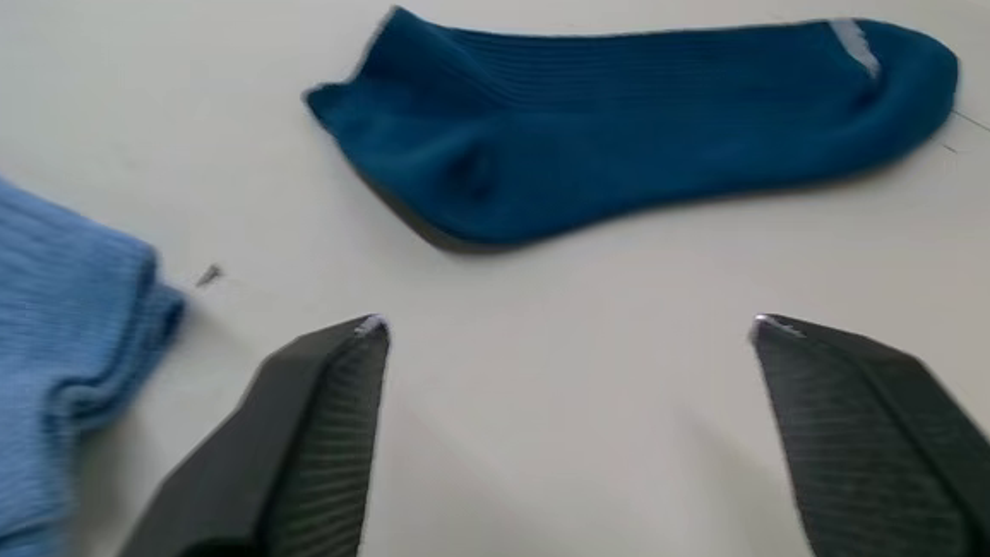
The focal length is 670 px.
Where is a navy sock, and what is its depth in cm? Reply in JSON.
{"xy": [622, 117], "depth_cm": 20.5}
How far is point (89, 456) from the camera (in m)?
0.120
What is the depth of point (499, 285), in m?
0.164
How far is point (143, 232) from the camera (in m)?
0.156
